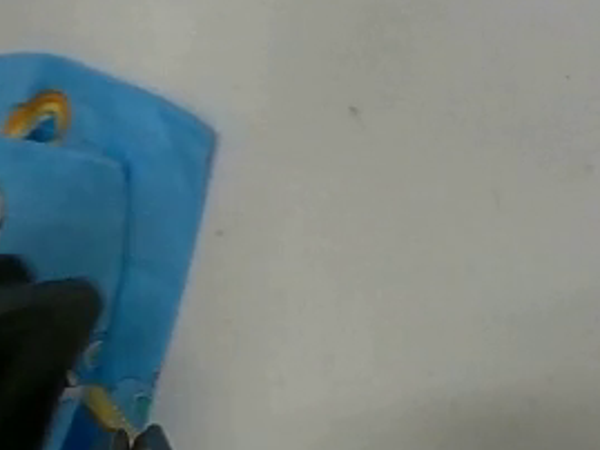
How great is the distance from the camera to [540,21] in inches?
8.87

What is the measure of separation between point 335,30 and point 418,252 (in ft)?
0.212

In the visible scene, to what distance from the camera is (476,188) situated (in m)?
0.239

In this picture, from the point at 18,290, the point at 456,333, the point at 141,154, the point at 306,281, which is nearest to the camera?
the point at 18,290

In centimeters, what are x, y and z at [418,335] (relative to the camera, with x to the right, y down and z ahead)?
(3.3, 3.1, 25.5)

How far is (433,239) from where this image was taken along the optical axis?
24.8cm

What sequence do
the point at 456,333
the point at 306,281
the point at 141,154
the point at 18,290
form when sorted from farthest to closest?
the point at 141,154 > the point at 306,281 > the point at 456,333 > the point at 18,290

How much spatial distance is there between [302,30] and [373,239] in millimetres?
62

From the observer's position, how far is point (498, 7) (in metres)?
0.229

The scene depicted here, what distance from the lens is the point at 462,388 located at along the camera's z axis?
9.87 inches

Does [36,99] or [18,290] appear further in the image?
[36,99]

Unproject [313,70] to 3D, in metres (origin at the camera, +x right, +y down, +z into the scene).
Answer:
(0.003, -0.043, 0.256)

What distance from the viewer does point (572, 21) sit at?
0.728 feet

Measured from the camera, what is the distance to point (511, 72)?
0.230 metres

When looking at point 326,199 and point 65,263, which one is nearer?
point 326,199

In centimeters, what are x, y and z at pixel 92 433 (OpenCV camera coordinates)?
(-7.8, 7.9, 32.3)

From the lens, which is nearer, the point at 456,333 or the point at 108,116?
the point at 456,333

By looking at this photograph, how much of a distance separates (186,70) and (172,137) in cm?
2.1

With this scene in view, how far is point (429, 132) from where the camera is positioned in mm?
243

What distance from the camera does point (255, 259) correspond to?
277 millimetres

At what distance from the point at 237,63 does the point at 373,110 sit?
0.045m

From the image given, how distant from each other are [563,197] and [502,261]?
0.073 feet

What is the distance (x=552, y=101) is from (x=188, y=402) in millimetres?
152
